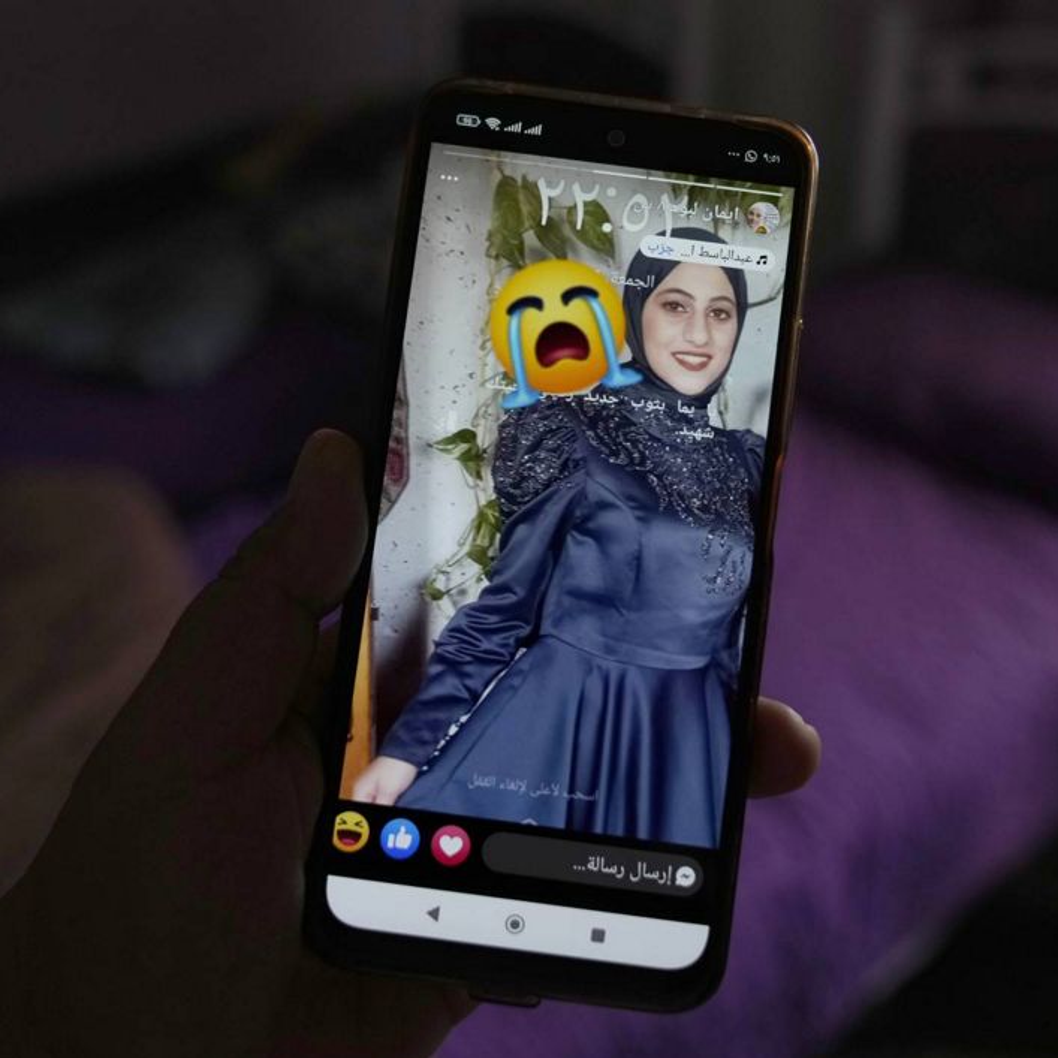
- Looking at the smartphone near (564, 549), how wide is it (centimeters)? Round it.
= 7
- how long is the smartphone near (564, 549)
Measure in centimeters. Round it.
= 16
